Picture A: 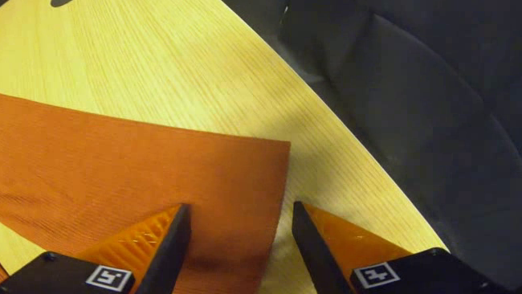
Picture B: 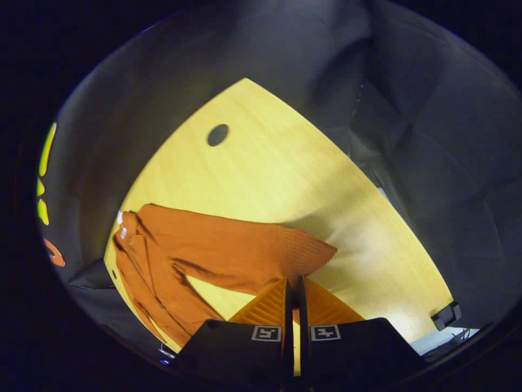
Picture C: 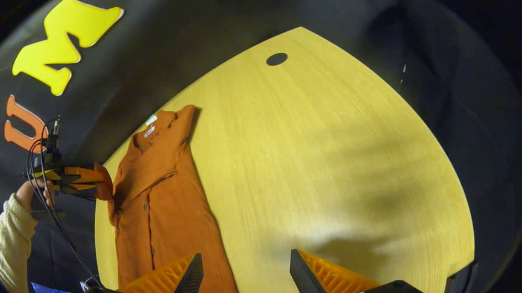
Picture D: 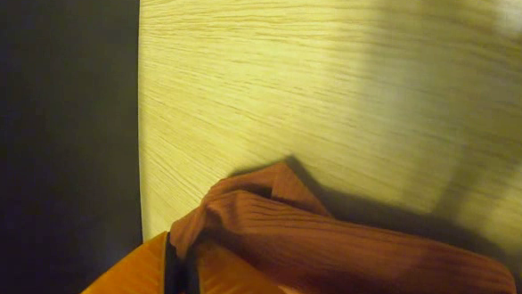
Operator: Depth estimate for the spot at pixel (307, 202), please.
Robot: 0.128 m.
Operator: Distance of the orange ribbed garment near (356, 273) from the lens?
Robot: 0.106 m.
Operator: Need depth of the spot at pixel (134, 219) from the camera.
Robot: 0.290 m.
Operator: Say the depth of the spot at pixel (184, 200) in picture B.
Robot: 0.323 m.
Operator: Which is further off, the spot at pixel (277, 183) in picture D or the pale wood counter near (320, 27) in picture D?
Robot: The spot at pixel (277, 183) in picture D.
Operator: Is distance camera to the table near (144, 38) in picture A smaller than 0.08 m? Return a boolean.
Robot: False
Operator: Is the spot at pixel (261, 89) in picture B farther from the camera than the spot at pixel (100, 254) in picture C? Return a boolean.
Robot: False
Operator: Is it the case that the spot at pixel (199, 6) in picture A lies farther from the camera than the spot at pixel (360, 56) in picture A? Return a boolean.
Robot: False
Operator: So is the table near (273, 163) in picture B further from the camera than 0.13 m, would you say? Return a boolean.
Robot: True
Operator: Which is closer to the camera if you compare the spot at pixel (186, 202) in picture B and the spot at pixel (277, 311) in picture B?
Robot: The spot at pixel (277, 311) in picture B.
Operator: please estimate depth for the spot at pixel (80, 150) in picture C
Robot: 0.556 m.
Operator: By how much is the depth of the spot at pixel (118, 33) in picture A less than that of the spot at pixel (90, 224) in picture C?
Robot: 0.579 m.
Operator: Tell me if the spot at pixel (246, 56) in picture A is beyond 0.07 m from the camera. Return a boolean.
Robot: True
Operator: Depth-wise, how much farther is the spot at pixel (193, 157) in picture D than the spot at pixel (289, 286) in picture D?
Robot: 0.086 m.
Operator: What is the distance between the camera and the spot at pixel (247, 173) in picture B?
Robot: 0.269 m.
